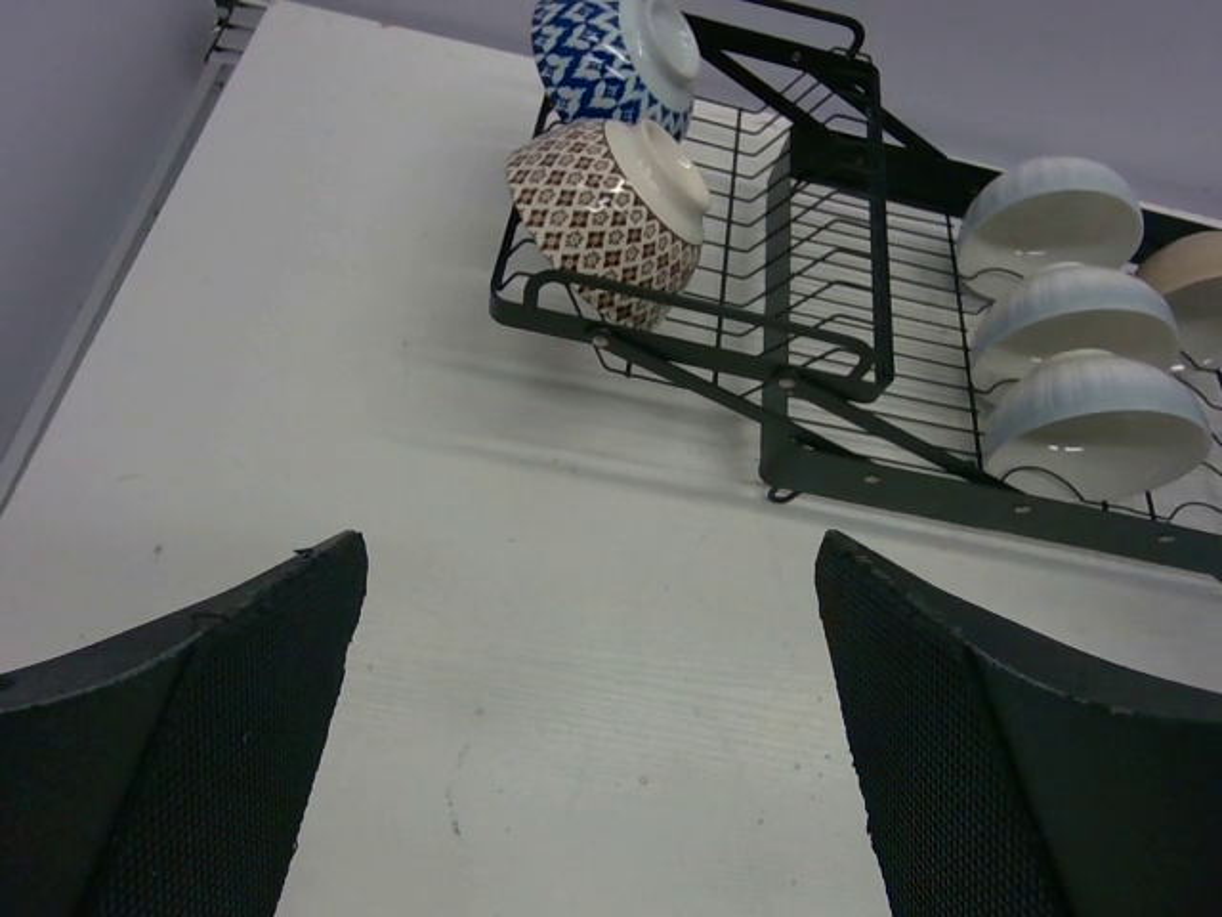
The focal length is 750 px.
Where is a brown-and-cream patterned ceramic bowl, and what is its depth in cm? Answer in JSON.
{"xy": [613, 201], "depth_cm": 34.0}
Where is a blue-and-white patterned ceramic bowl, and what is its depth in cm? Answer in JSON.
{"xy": [613, 58], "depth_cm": 39.9}
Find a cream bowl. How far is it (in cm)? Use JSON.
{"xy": [1058, 209], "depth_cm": 50.3}
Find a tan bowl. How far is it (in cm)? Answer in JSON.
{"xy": [1186, 272], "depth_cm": 50.3}
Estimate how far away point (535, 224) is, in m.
0.346
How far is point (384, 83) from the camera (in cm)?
58.2
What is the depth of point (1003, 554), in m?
0.491
